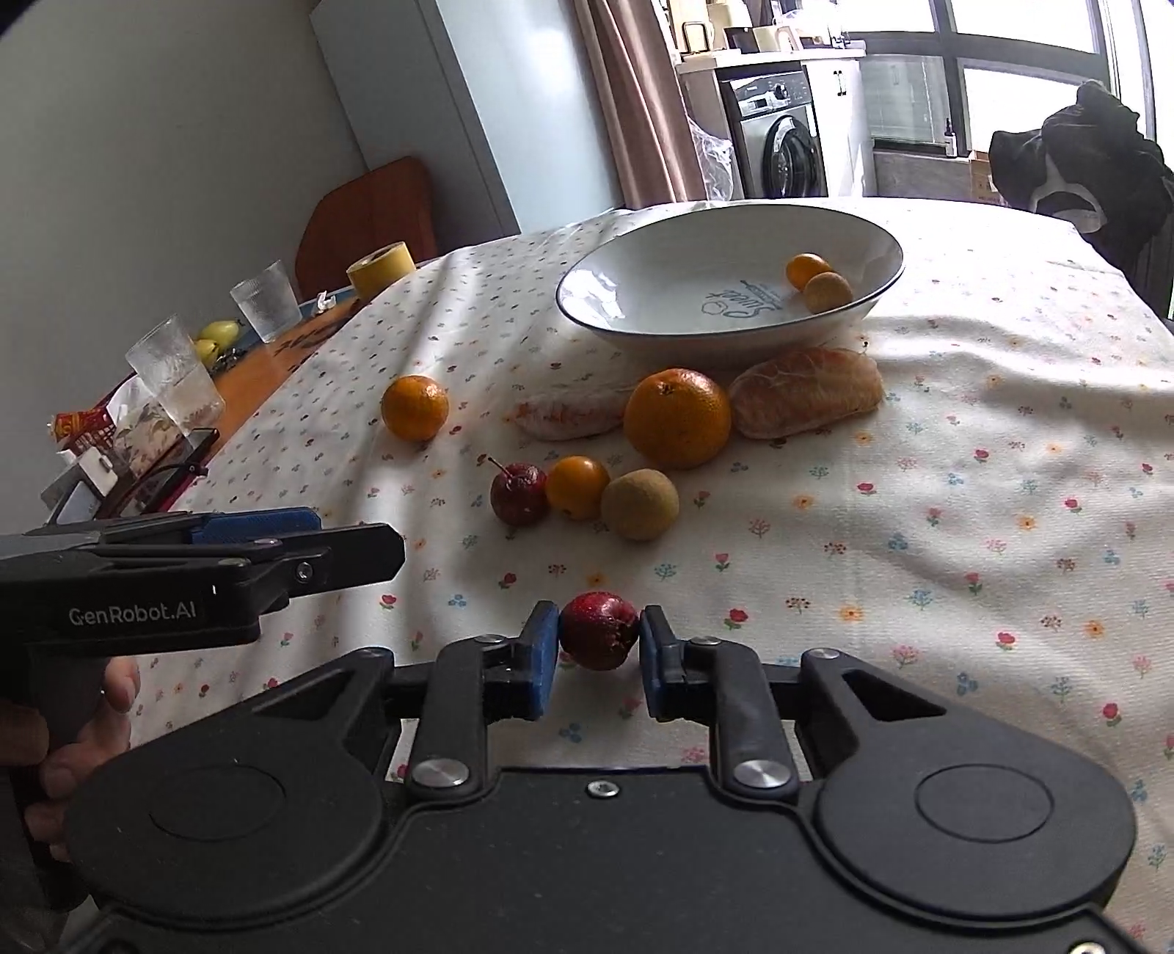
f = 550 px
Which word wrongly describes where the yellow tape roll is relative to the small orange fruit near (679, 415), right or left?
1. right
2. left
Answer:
1
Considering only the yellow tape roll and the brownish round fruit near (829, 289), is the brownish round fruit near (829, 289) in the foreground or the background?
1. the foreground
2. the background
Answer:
1
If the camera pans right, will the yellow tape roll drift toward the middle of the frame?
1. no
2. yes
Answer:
1
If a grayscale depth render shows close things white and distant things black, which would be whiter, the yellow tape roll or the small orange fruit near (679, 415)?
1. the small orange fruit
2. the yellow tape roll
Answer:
1
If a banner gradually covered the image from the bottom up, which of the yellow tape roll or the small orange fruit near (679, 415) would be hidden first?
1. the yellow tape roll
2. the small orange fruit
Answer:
2
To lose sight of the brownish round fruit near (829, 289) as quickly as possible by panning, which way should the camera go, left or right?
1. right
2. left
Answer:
2
